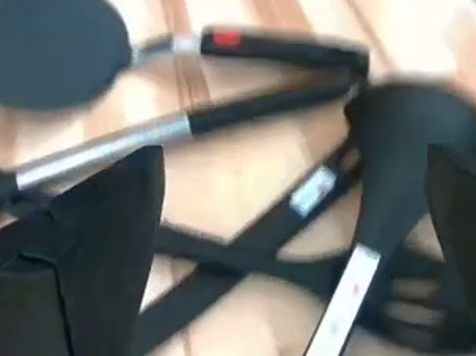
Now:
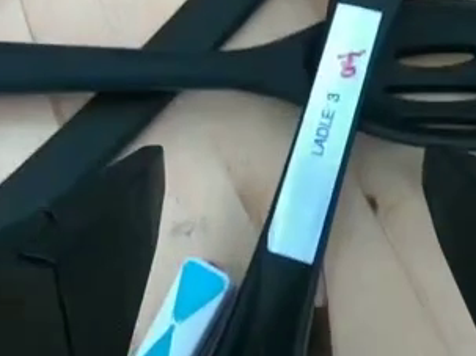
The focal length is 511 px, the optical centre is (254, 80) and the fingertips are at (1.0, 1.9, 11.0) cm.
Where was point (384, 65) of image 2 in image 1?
[381, 283]
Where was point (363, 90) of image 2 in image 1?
[362, 304]
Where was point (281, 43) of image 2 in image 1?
[319, 262]
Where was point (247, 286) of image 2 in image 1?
out of view
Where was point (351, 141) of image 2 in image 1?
[349, 336]
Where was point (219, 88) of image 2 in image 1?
[276, 276]
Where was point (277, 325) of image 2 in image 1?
out of view
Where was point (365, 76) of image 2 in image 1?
[364, 296]
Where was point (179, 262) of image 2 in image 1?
out of view
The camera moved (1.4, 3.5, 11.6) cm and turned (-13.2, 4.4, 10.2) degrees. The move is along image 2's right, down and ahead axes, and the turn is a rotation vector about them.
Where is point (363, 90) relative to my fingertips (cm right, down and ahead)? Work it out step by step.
Match in image 1: (362, 304)
Lens distortion: too large to triangulate
Depth by eye ≈ 13.1 cm
Right of the camera = (x - centre x) × depth / focal length = (363 - 254) × 13.1 / 511 = 2.8 cm
Down from the camera = (y - centre y) × depth / focal length = (90 - 80) × 13.1 / 511 = 0.3 cm
Offset = (right, down, depth) - fingertips = (2.8, 0.3, 13.1) - (1.0, 1.9, 11.0) = (1.8, -1.6, 2.1) cm
Between the fingers? no
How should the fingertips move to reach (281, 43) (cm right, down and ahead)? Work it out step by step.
Match in image 1: (319, 262)
Lens distortion: small
Without the rotation = (319, 262) rotated by (13.2, -4.4, -10.2) degrees = (296, 127)
Disparity in y = 127 - 43 = 84 px
Pixels from centre = 127 - 80 = 47 px
Depth = (focal length × move down - pixels from centre × move ahead) / disparity = (511 × 3.5 - 47 × 11.6) / 84 = (1788.5 - 545.2) / 84 = 1243.3 / 84 = 14.8 cm
Right of the camera = (x - centre x) × depth / focal length = (281 - 254) × 14.8 / 511 = 0.8 cm
Down from the camera = (y - centre y) × depth / focal length = (43 - 80) × 14.8 / 511 = -1.1 cm
Offset = (right, down, depth) - fingertips = (0.8, -1.1, 14.8) - (1.0, 1.9, 11.0) = (-0.2, -3.0, 3.8) cm
Between the fingers? no
